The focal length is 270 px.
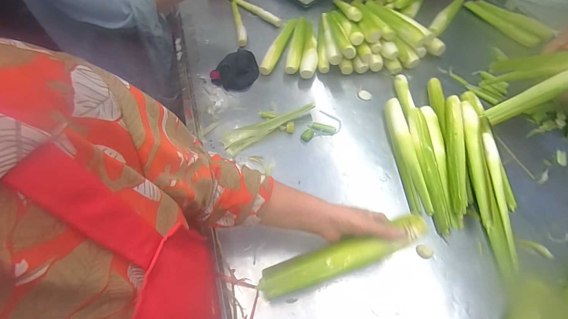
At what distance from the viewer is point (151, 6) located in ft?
1.77

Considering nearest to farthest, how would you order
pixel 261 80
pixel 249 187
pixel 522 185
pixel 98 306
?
pixel 98 306 → pixel 249 187 → pixel 522 185 → pixel 261 80

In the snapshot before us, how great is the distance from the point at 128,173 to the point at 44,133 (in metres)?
0.05

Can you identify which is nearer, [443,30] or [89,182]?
[89,182]

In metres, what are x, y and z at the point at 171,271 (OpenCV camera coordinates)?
(-0.089, 0.089, 0.212)

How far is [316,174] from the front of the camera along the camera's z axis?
58.4cm

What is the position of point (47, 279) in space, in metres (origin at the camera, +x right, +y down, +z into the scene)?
(-0.129, 0.066, 0.147)

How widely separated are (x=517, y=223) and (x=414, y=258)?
22.8 cm

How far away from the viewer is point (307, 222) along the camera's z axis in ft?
1.32

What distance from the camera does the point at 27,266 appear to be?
140 millimetres

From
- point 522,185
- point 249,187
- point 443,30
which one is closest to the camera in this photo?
point 249,187

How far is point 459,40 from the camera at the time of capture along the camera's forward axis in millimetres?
828

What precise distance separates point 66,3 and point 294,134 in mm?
492

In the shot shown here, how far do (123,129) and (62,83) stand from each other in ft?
0.14

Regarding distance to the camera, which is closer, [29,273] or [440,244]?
[29,273]

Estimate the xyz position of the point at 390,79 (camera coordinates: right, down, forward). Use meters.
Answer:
(0.287, -0.216, 0.720)

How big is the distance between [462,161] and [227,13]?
82.8 centimetres

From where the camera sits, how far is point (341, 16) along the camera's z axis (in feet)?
2.55

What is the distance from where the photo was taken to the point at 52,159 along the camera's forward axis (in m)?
0.14

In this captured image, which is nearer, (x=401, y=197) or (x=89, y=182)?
(x=89, y=182)

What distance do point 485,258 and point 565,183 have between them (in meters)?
0.27

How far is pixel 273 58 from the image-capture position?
28.38 inches

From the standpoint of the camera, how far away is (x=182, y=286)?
0.22 m
